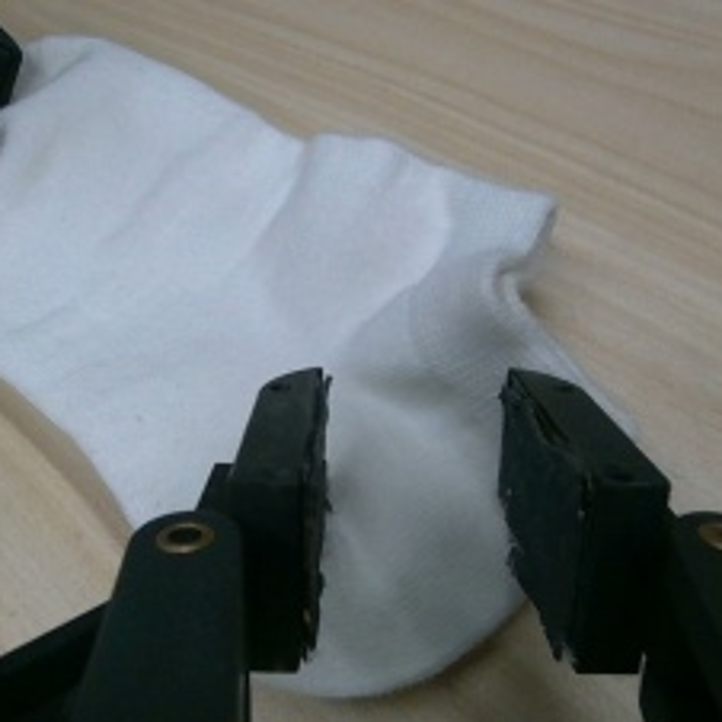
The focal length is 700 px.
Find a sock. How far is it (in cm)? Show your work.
Location: (206, 269)
Edges: (102, 477), (435, 164)
Size in the image = sqrt((435 - 102)^2 + (477 - 164)^2) = 457 px
True size: about 8.1 cm
Distance = focal length * true size / size in the image = 700 * 8.1 / 457 = 12.4 cm
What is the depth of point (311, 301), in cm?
12.3
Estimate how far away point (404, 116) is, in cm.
16.5
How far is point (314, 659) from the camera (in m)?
0.088
